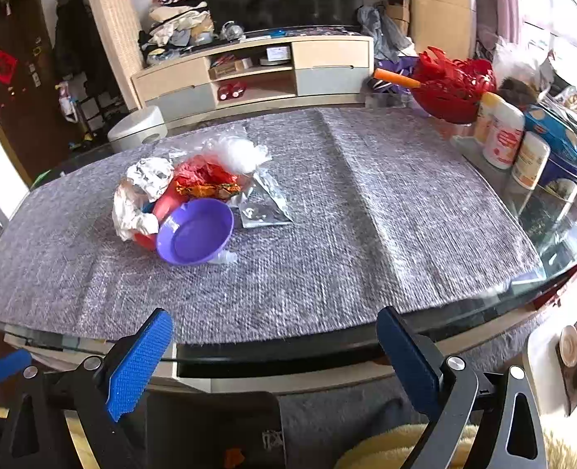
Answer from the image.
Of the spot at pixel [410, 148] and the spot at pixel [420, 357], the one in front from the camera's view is the spot at pixel [420, 357].
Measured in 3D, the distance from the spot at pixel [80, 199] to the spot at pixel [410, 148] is 561 mm.
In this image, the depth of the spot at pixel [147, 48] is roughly 1195 mm.
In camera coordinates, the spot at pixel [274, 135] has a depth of 385 mm.
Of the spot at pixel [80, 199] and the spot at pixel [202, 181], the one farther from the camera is the spot at pixel [80, 199].
